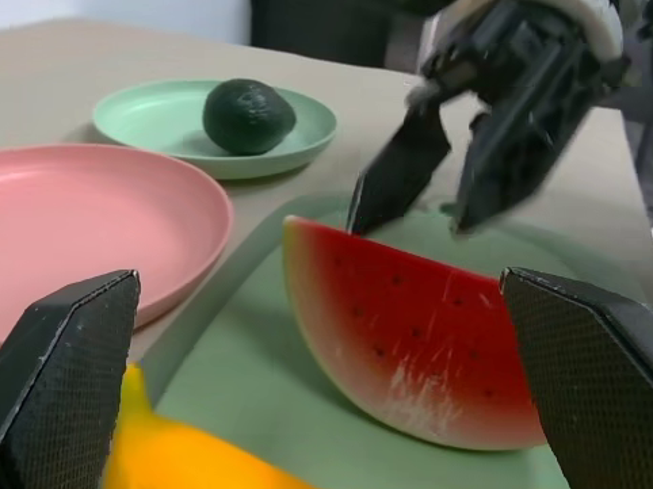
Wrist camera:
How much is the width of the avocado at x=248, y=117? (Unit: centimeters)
6.0 centimeters
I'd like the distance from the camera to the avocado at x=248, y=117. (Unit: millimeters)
379 millimeters
